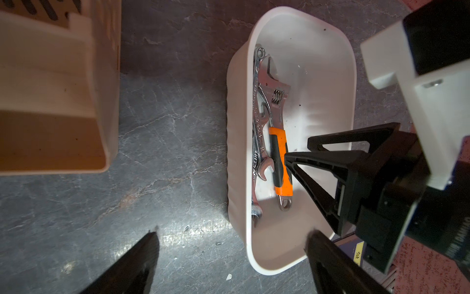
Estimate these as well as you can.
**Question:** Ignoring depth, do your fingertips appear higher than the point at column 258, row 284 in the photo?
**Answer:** Yes.

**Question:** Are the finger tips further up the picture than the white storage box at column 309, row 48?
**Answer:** No.

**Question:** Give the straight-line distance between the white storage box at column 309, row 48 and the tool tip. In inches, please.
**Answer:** Measured from the fingertips, the white storage box at column 309, row 48 is 8.6 in away.

